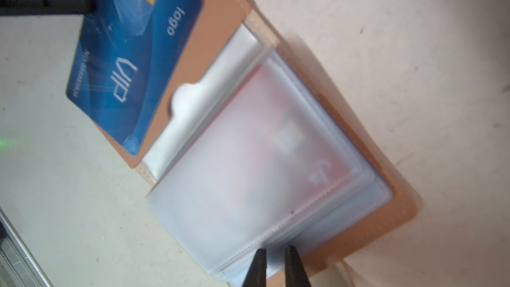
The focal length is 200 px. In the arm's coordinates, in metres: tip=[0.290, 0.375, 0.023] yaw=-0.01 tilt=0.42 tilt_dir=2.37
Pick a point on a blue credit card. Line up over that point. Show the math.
Blue credit card: pixel (136, 31)
Where the gripper would land: (276, 253)
Gap right in the picture ≈ -0.067 m
Gap up in the picture ≈ 0.098 m
Picture right, in the arm's axes = (cos(yaw), sin(yaw)) = (cos(-0.01), sin(-0.01)) = (1.000, -0.010)
Picture up, in the arm's axes = (-sin(yaw), cos(yaw)) = (0.010, 1.000)
Move = gap right × picture right + gap up × picture up = -0.067 × (1.000, -0.010) + 0.098 × (0.010, 1.000) = (-0.066, 0.099) m
New position = tip + move = (0.290, 0.375) + (-0.066, 0.099) = (0.224, 0.474) m
Distance to move = √((-0.066)² + 0.099²) = 0.119 m
Lined up already (within 0.02 m)? 0.119 ≥ 0.02, so no
